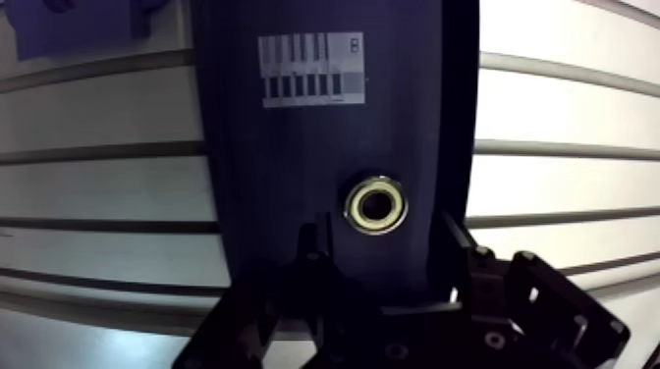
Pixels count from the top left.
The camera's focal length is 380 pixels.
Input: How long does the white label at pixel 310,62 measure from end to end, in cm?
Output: 5.0 cm
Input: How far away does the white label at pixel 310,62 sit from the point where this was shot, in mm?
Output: 174 mm
